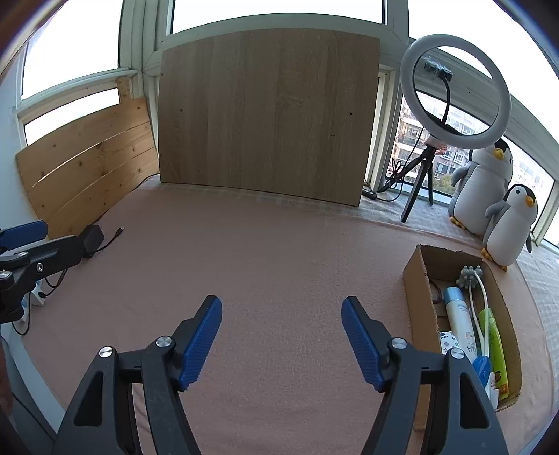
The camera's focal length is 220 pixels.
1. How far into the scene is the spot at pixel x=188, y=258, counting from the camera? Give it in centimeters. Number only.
32.8
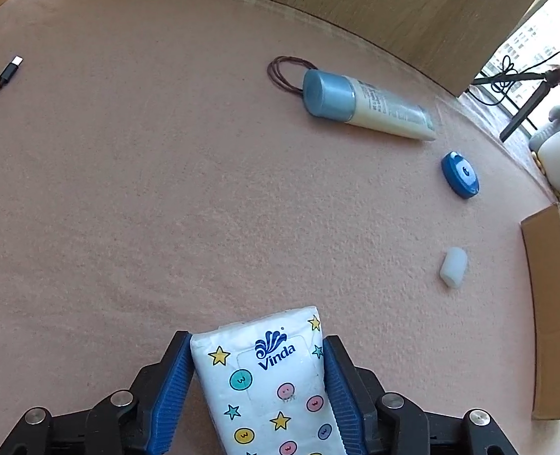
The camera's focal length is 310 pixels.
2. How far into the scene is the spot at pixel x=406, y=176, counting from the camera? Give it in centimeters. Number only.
23.9
